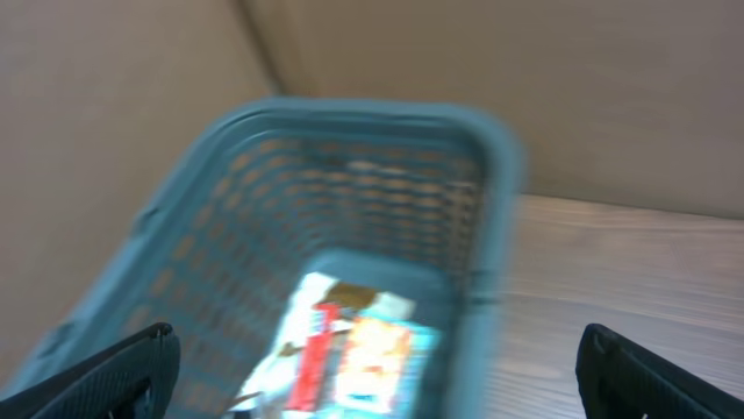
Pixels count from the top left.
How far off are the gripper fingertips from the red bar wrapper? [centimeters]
38.9
